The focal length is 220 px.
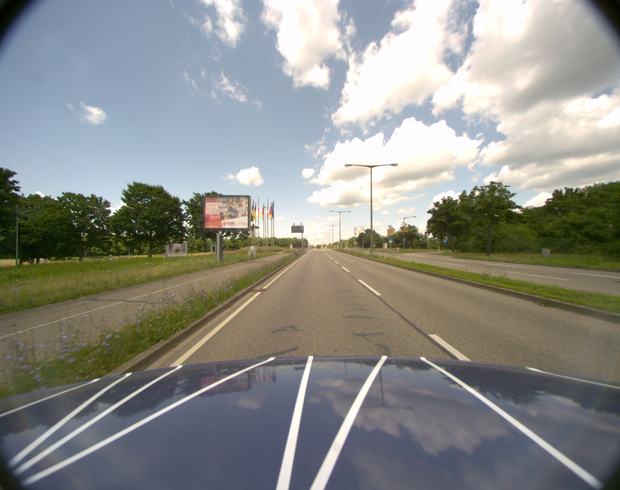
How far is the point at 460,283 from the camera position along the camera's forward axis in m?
7.91

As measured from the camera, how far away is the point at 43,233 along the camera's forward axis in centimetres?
3309

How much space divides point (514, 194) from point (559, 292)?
22981mm

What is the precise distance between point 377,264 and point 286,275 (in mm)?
8024

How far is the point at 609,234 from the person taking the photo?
1834 cm

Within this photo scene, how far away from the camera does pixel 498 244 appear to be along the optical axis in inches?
1234

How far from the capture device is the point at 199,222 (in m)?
37.6

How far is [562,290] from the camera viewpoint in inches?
289

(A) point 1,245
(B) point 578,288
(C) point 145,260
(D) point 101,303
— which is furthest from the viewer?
(A) point 1,245

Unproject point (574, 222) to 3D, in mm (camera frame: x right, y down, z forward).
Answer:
(28026, -2614, 23178)

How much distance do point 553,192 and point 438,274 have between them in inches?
2125

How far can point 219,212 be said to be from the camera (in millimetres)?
17360

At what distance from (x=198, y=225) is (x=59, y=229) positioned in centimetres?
1954

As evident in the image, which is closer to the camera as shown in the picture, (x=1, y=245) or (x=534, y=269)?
(x=534, y=269)

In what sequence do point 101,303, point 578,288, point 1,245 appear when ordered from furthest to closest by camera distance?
point 1,245
point 578,288
point 101,303

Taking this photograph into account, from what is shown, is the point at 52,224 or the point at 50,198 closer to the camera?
the point at 52,224

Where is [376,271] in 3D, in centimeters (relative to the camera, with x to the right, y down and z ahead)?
(387, 142, 1286)

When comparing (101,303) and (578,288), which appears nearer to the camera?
(101,303)

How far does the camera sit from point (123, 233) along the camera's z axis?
3665cm

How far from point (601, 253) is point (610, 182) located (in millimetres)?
34600

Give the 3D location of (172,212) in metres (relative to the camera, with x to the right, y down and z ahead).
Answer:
(-24.24, -6.17, 38.00)

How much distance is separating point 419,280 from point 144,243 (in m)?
47.8

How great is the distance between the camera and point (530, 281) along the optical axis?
29.7 feet
